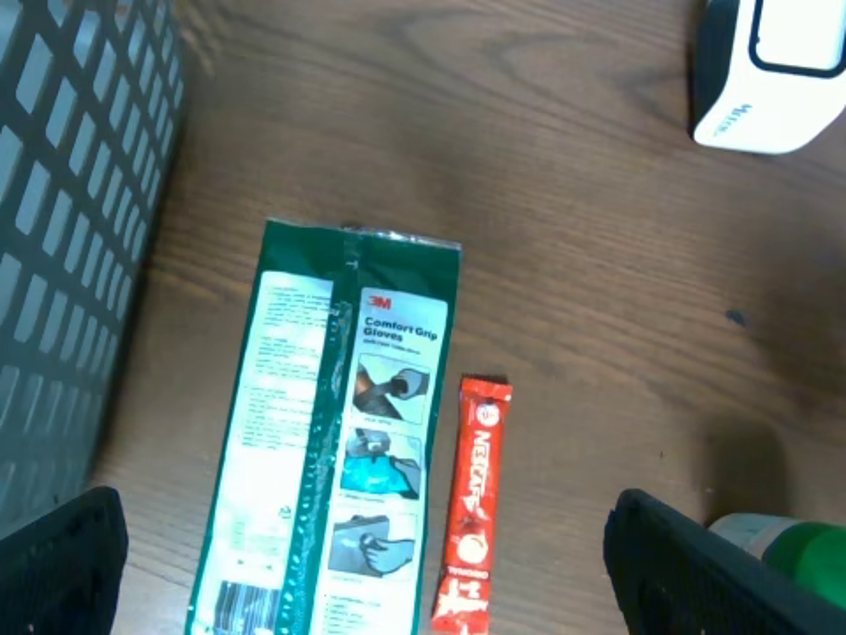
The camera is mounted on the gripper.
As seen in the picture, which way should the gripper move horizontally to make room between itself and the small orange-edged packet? left
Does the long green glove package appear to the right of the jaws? no
